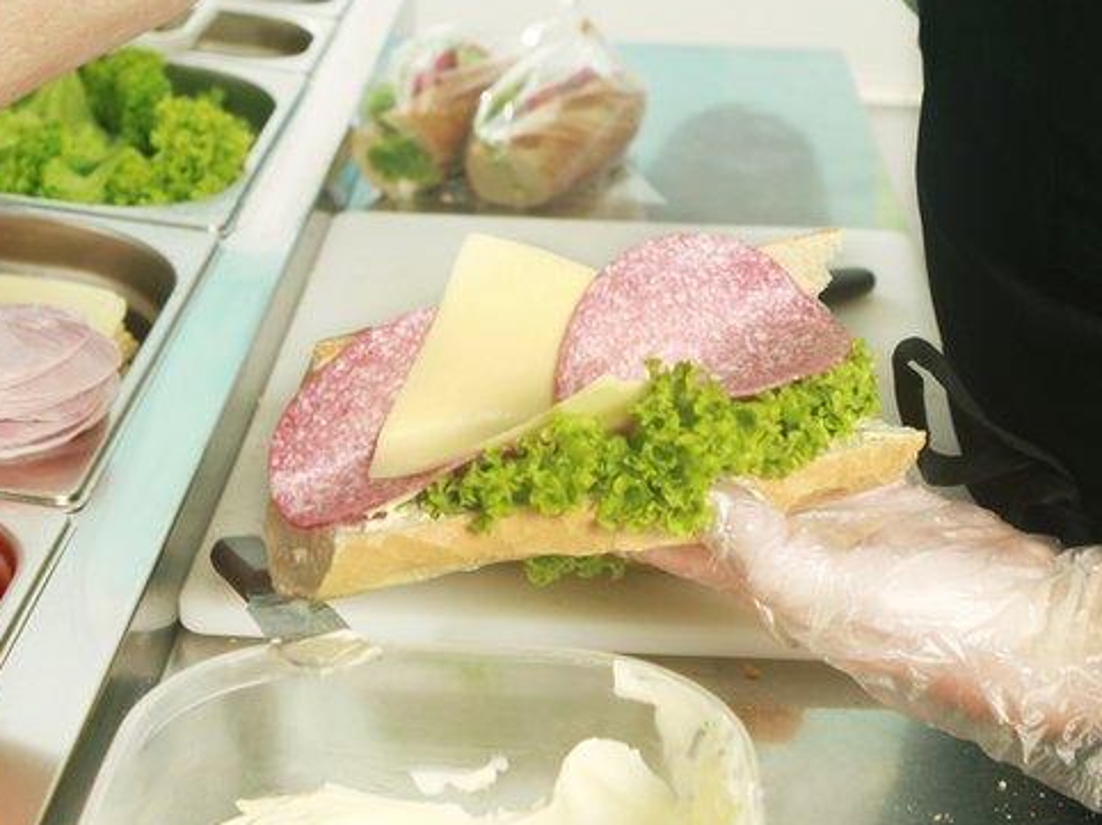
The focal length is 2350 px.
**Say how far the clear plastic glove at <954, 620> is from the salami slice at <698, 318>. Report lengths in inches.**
It comes to 6.7 in.

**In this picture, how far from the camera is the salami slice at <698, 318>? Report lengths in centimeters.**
The salami slice at <698, 318> sits about 88.2 cm away.

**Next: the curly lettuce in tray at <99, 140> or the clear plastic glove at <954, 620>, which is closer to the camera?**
The clear plastic glove is nearer the lens.

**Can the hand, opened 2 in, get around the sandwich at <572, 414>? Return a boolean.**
false

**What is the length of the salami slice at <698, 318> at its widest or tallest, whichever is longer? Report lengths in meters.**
I'd put the salami slice at <698, 318> at 0.104 m.

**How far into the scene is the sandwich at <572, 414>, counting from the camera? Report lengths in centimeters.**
Close to 81.1 cm.

